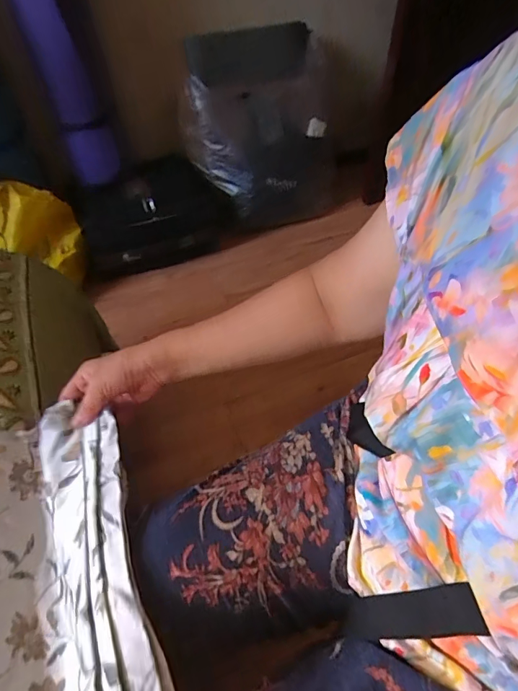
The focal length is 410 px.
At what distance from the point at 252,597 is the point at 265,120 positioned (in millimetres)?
1308

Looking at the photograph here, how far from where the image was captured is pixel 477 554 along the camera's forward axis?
0.819 ft

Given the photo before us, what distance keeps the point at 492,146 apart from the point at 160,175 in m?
1.374

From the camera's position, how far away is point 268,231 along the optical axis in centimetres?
155.8

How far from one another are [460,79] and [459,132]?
0.120 ft

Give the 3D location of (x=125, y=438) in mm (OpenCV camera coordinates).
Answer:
(-318, 222, 983)

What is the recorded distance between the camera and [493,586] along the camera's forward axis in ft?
0.793

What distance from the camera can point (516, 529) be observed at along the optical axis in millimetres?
228

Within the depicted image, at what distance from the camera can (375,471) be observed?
383 millimetres

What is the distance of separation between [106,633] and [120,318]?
100.9 cm

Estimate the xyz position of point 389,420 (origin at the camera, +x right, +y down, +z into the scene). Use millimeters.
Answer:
(98, 56, 308)

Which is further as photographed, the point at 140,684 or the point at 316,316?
the point at 316,316

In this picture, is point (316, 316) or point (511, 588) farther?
point (316, 316)

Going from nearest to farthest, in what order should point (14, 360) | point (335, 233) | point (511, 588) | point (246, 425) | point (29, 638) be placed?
point (511, 588) → point (29, 638) → point (14, 360) → point (246, 425) → point (335, 233)

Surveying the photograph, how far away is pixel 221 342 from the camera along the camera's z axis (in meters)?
0.470

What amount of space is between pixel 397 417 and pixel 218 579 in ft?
0.664

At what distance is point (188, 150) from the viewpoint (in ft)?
4.692

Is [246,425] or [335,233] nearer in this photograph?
[246,425]

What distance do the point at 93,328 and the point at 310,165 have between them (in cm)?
100.4

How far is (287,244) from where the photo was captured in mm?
1465

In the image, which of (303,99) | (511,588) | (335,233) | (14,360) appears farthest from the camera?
(335,233)

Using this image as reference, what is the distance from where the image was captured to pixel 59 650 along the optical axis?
1.133 ft

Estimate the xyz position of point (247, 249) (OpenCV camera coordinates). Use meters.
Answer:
(-0.041, -0.348, 1.497)
